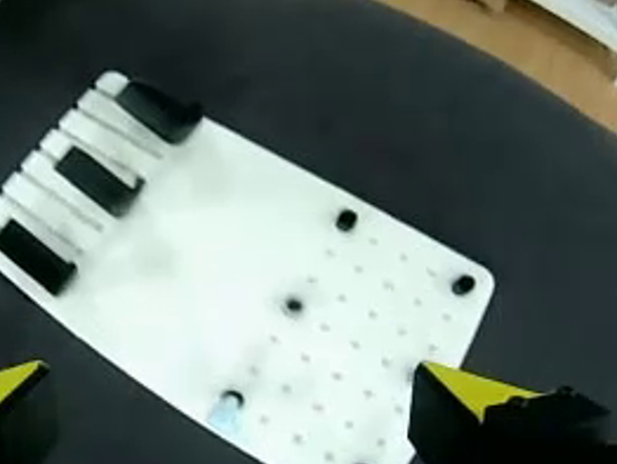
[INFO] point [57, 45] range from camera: 0.34 m
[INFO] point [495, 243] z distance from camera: 0.30 m
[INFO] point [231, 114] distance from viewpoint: 0.33 m
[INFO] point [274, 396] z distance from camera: 0.25 m
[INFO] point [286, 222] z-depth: 0.29 m
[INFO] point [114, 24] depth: 0.35 m
